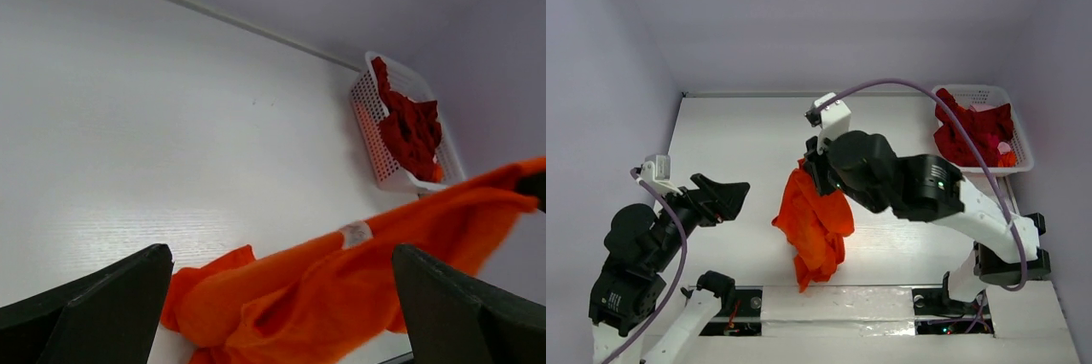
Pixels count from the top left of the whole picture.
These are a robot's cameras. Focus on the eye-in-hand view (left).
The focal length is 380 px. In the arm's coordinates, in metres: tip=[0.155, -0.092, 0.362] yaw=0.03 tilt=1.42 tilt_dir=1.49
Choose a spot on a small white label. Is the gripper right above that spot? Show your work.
Small white label: at (355, 233)
Going straight down, the gripper lands at: (99, 353)
Error right in the image ≈ 0.086 m
Error up in the image ≈ 0.046 m
Image right, in the arm's axes = (cos(yaw), sin(yaw)) = (cos(0.03), sin(0.03)) = (1.000, 0.030)
Image up, in the arm's axes = (-sin(yaw), cos(yaw)) = (-0.030, 1.000)
Move = error right * image right + error up * image up = 0.086 * (1.000, 0.030) + 0.046 * (-0.030, 1.000) = (0.085, 0.049) m
New position = tip + move = (0.155, -0.092) + (0.085, 0.049) = (0.240, -0.043) m
Distance to move = sqrt(0.085^2 + 0.049^2) = 0.098 m
Lined up (within 0.02 m)? 0.098 >= 0.02, so no
